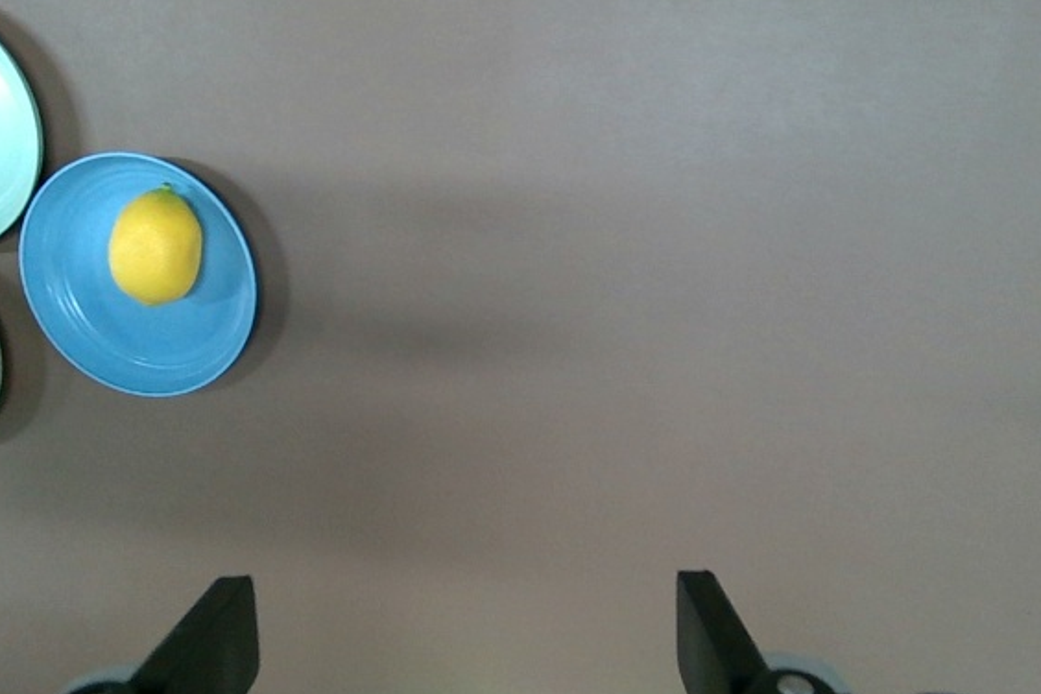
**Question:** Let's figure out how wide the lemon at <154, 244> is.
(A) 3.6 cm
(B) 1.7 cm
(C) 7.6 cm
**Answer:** C

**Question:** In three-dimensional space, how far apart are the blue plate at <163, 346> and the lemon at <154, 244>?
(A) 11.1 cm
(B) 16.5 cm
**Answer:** A

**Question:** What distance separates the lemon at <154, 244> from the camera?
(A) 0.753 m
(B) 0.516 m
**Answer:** B

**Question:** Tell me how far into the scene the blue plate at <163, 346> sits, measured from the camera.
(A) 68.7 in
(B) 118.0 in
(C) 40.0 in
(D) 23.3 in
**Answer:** D

